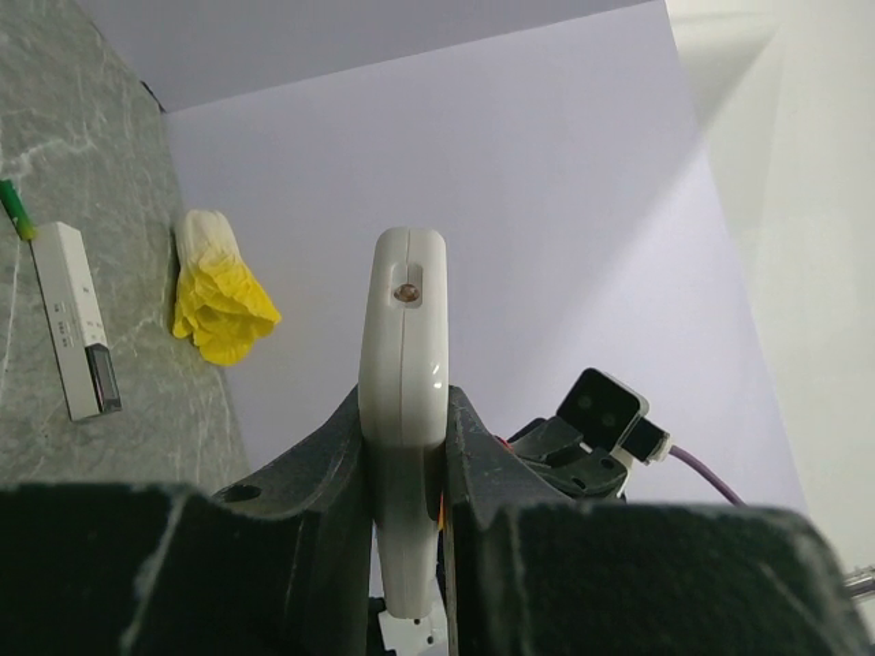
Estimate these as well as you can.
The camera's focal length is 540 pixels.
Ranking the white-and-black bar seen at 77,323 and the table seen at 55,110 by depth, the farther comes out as the table.
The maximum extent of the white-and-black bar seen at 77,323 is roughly 15.0 centimetres.
